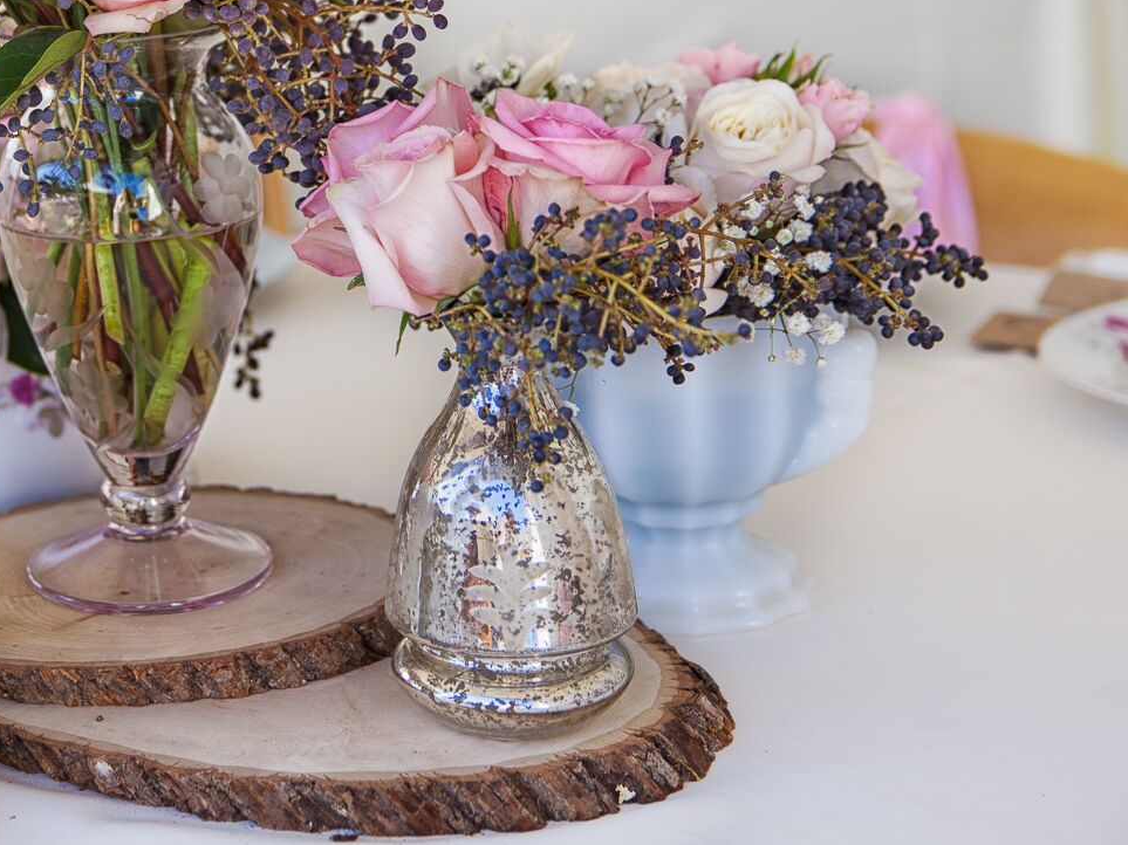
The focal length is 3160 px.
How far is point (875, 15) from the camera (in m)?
3.50
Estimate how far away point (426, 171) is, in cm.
112.5
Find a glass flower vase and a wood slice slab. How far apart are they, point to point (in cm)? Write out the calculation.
Glass flower vase: pixel (136, 307), depth ~ 122.7 cm
Wood slice slab: pixel (373, 754), depth ~ 112.5 cm
Difference in the image plane ~ 17.3 cm
Depth difference = 122.7 - 112.5 = 10.2 cm
Straight-line distance = sqrt(difference in the image plane**2 + depth difference**2) = sqrt(17.3**2 + 10.2**2) = 20.1 cm
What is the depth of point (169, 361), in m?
1.24
